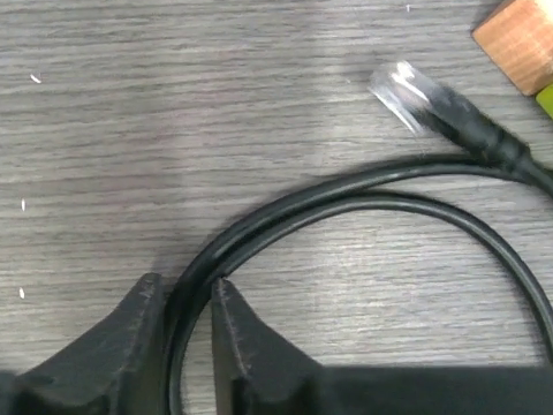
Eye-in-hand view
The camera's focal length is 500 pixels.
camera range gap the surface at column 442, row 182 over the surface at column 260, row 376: 8.0 centimeters
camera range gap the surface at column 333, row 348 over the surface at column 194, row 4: 2.3 centimeters
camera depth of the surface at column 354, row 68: 14.6 centimeters
